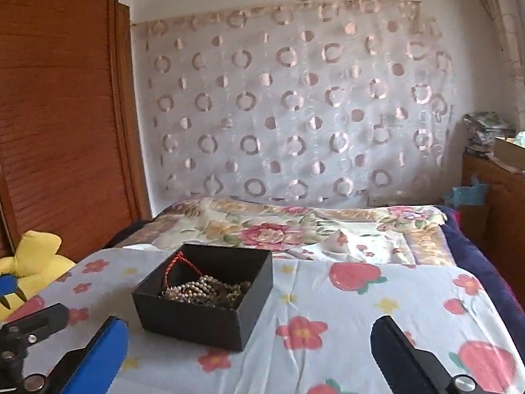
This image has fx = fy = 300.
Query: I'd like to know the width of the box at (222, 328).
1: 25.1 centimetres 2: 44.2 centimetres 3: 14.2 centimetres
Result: 3
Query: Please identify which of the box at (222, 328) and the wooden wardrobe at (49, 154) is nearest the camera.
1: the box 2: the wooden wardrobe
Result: 1
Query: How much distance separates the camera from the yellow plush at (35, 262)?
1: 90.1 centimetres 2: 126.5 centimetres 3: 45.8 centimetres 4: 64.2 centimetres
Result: 4
